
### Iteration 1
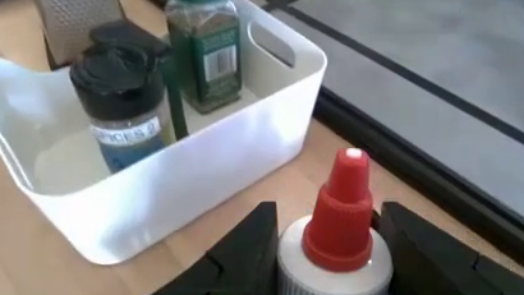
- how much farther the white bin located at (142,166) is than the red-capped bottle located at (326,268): 0.13 m.

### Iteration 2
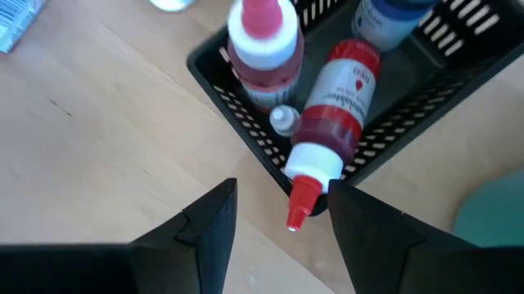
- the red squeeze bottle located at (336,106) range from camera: 0.14 m.

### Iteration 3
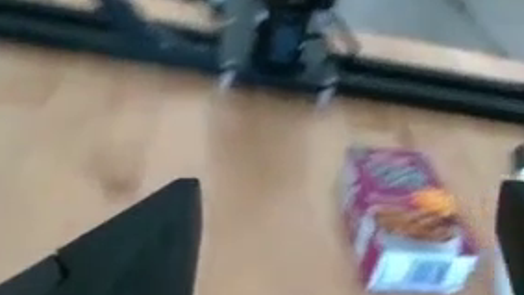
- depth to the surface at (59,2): 0.66 m.
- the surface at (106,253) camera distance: 0.08 m.
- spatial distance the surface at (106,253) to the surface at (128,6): 0.56 m.
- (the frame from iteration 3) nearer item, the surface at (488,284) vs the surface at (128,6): The surface at (488,284).
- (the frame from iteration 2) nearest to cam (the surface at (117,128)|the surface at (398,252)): The surface at (398,252).
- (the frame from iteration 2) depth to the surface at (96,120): 0.21 m.
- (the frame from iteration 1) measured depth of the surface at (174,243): 0.27 m.
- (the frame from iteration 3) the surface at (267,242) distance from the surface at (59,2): 0.39 m.
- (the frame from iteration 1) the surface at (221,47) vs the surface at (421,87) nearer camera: The surface at (221,47).
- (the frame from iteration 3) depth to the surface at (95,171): 0.48 m.
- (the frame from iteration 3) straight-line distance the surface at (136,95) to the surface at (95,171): 0.12 m.
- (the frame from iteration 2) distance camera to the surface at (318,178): 0.13 m.
